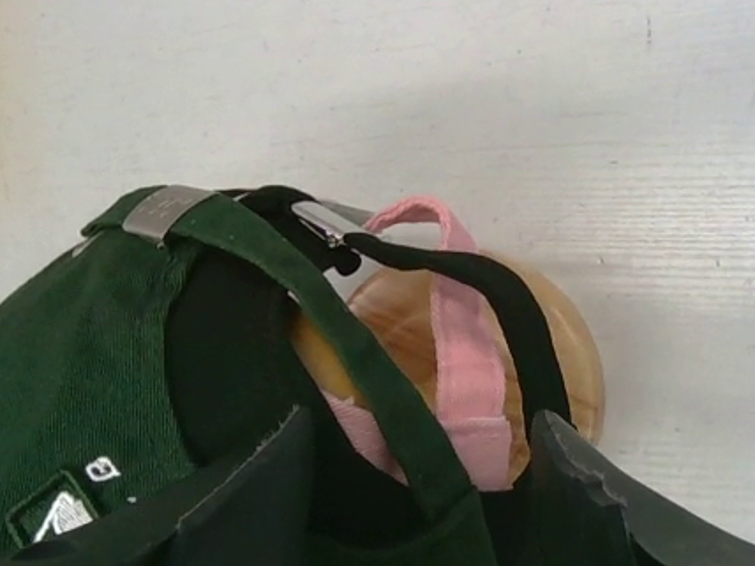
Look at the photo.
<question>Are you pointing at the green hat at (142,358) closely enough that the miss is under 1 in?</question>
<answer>No.</answer>
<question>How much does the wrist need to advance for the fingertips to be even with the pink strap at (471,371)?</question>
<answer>Roughly 1.1 in.</answer>
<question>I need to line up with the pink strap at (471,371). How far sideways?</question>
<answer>0.5 in right.</answer>
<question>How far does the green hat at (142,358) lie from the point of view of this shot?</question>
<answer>Roughly 6.1 in.</answer>
